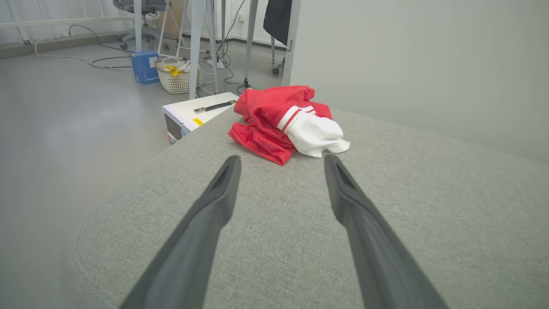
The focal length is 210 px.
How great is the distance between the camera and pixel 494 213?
0.238 meters

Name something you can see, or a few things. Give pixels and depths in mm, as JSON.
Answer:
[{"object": "garment", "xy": [285, 122], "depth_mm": 270}, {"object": "laundry basket", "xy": [173, 80], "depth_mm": 1153}]

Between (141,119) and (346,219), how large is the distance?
46.25 inches

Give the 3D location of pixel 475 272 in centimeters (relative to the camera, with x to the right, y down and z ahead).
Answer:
(18.9, 11.6, 18.4)

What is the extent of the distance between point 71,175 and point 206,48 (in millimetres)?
1810

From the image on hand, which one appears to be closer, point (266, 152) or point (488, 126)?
point (266, 152)

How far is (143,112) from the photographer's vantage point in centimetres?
107.9

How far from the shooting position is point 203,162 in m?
0.284

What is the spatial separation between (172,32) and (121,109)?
1382mm

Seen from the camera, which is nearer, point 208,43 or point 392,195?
point 392,195

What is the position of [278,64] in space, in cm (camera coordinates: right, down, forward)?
(4.4, -81.9, 204.8)

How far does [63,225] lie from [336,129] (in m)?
0.777

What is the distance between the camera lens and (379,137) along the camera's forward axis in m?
0.365

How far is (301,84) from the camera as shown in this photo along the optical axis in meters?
0.716

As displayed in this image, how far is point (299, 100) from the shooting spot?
1.040 ft

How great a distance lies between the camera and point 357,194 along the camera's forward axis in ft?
0.270

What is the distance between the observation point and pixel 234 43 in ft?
8.761

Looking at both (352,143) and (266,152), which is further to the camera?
(352,143)
